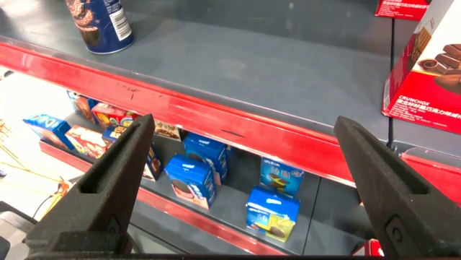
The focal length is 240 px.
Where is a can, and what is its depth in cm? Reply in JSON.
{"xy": [98, 14], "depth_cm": 28.7}
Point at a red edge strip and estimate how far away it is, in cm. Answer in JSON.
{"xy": [188, 216], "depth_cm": 64.3}
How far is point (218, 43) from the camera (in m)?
0.326
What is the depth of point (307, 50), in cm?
30.0
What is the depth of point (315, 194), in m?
0.620
